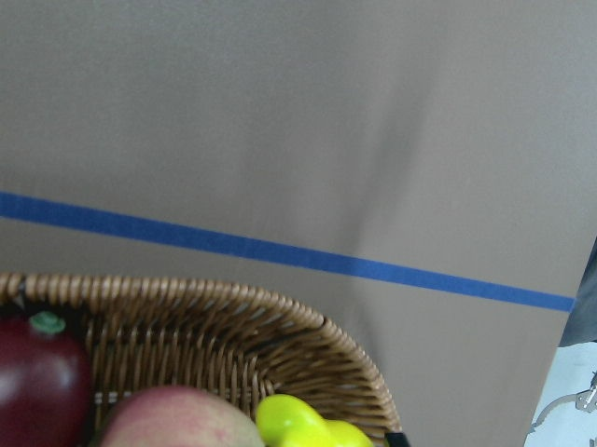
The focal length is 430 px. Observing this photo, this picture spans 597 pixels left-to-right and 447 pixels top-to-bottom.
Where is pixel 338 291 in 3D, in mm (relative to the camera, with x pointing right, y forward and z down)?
(21, 224, 37)

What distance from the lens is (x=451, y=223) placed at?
9.48 inches

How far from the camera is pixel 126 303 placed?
0.510 ft

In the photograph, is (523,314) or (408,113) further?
(523,314)

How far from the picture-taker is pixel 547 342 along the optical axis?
0.942 ft

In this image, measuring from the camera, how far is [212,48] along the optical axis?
180mm

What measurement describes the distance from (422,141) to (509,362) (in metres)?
0.162

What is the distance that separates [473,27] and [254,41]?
0.117 meters

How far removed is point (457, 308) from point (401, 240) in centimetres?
6.1

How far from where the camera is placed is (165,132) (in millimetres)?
180

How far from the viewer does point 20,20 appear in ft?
0.510

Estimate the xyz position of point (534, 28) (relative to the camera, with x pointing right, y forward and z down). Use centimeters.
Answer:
(12.8, 23.4, -10.6)

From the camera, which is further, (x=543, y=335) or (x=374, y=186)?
(x=543, y=335)

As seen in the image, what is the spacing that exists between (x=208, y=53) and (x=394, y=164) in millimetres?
104

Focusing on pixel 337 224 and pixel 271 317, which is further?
pixel 337 224

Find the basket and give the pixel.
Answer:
(280, 316)

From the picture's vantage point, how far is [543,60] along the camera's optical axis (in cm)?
24.0

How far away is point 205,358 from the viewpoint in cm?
18.5
